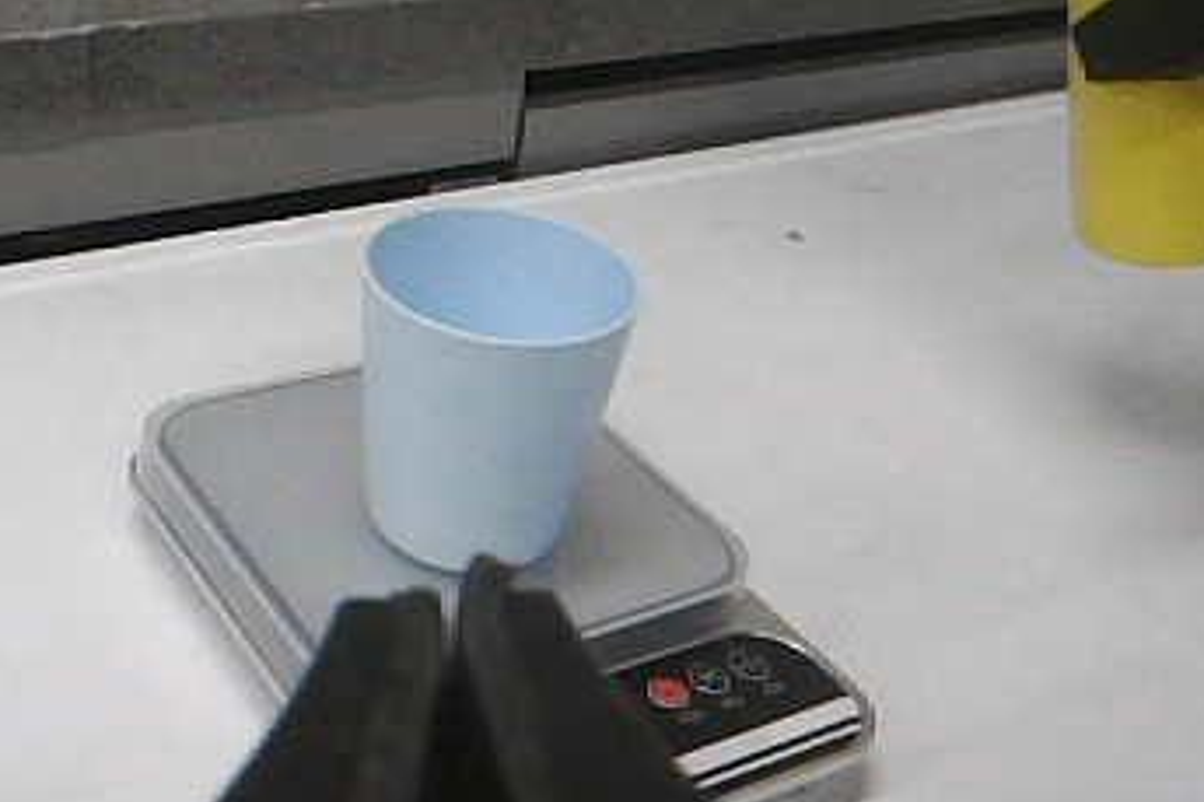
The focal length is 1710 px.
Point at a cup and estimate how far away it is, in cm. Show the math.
Position in the image: (498, 309)
Edges: (365, 388), (607, 388)
Size in the image = 607 - 365 = 242 px
Physical size ≈ 6.4 cm
Distance = focal length * physical size / size in the image = 1710 * 6.4 / 242 = 45.2 cm
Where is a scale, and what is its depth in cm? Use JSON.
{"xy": [250, 474], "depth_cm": 50.2}
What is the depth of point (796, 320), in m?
0.704
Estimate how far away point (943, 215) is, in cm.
81.8
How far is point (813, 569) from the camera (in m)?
0.555
